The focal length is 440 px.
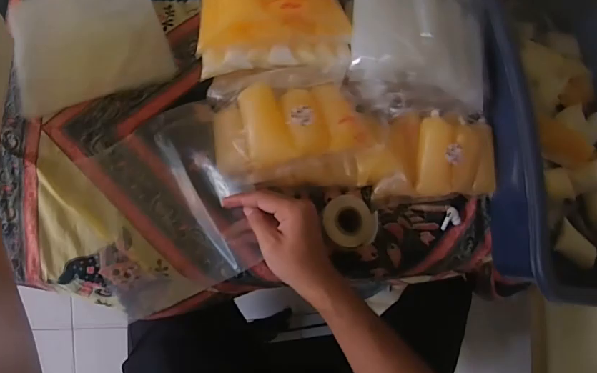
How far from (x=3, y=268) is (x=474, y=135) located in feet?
1.802

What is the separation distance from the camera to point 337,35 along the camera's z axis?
0.500 meters

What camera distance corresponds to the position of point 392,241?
20.22 inches

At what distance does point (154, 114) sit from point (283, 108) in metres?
0.152

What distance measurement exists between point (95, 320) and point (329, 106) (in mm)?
898

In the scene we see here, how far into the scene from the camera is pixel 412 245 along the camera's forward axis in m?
0.523

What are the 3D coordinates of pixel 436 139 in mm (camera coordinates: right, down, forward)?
(168, -56, 506)

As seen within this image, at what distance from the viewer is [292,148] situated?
0.475 metres

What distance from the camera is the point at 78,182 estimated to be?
1.490ft

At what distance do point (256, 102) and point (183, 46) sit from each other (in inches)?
5.43

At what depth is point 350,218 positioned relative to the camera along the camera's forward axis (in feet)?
1.571

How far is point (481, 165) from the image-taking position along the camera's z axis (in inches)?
20.90

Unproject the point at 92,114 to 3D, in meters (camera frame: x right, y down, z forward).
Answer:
(-0.242, -0.090, 0.481)

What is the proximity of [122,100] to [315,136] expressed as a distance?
23.5 centimetres

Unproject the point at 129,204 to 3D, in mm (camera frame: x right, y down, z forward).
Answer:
(-186, 19, 463)

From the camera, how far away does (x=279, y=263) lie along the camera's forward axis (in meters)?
0.429

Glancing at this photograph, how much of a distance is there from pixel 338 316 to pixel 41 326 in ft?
2.956

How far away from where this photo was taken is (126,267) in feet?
1.456
